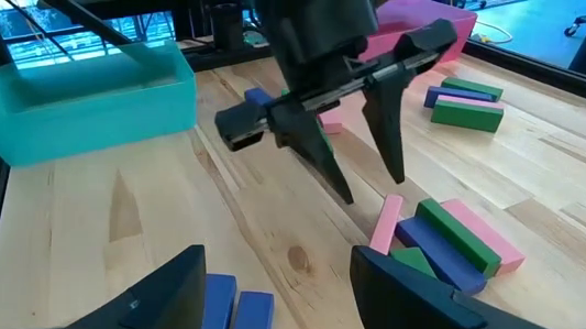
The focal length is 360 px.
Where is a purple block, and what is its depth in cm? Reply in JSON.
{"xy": [416, 232], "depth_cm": 29.3}
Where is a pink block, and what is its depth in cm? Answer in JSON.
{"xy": [511, 256], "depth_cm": 26.4}
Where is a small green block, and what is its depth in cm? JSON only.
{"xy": [408, 252], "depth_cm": 27.7}
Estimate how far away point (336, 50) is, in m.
0.239
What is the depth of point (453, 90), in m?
0.462
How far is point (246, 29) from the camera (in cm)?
65.4
